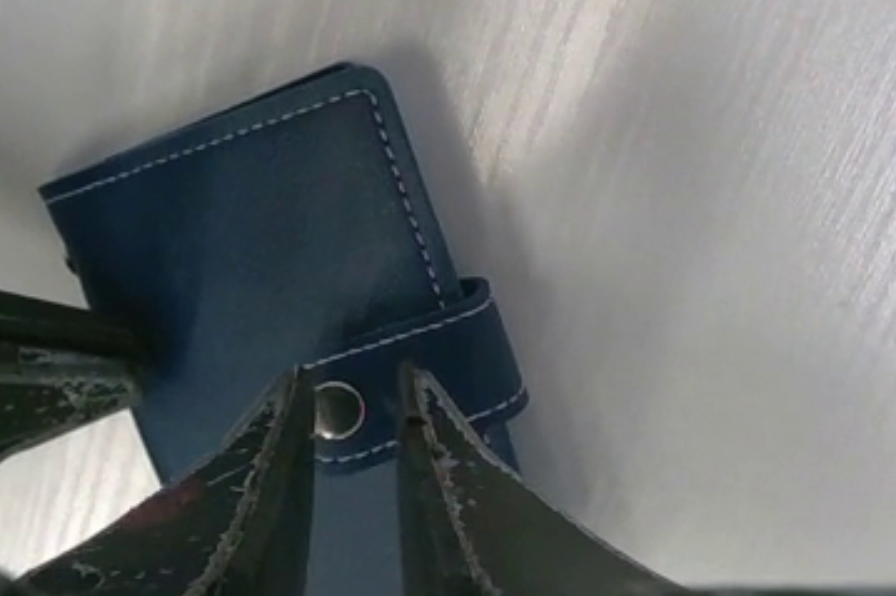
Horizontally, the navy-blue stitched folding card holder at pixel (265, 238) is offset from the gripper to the left.
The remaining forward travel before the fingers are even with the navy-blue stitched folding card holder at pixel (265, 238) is 0.03 meters.
